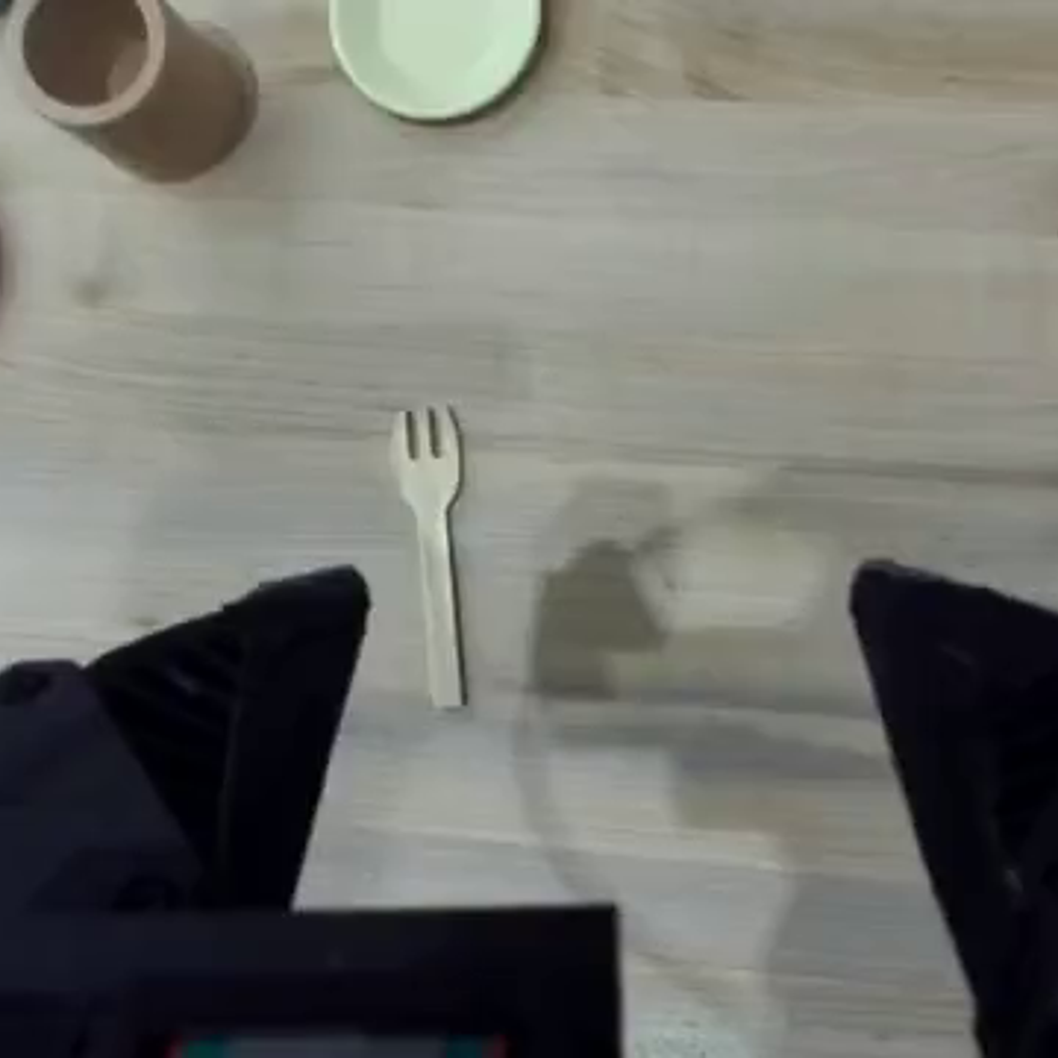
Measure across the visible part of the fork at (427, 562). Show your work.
Real span ≈ 10.6 cm
Endpoints: (425, 410), (429, 692)
Apparent span = √((429 - 425)² + (692 - 410)²) = 282 px
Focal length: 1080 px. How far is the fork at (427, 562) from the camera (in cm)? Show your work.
Distance = focal length · real span / apparent span = 1080 · 10.6 / 282 = 40.6 cm
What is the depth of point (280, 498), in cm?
41.0
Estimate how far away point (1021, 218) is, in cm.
38.9
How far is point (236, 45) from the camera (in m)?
0.416
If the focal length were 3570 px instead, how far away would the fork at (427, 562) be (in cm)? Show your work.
Distance = focal length · real span / apparent span = 3570 · 10.6 / 282 = 134.2 cm
